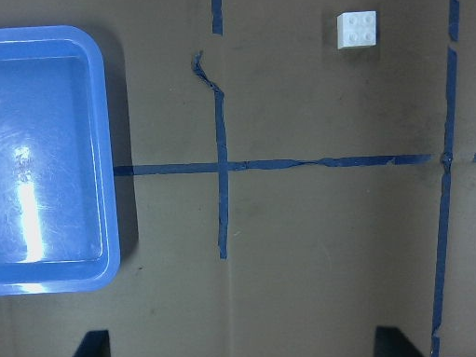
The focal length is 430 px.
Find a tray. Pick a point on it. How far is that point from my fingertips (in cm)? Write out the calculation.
Where the fingertips would meet: at (239, 337), depth ≈ 16.0 cm
Tray: at (2, 163), depth ≈ 45.9 cm
Forward = object depth - fingertip depth = 45.9 - 16.0 = 29.9 cm
Right of the fingertips ≈ -22.9 cm
Down from the fingertips ≈ -7.7 cm
Straight-line distance = sqrt(forward^2 + right^2 + down^2) = sqrt(29.9^2 + (-22.9)^2 + (-7.7)^2) = 38.4 cm
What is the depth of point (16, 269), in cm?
47.2
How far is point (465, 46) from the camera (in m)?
0.44
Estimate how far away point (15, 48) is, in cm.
41.8
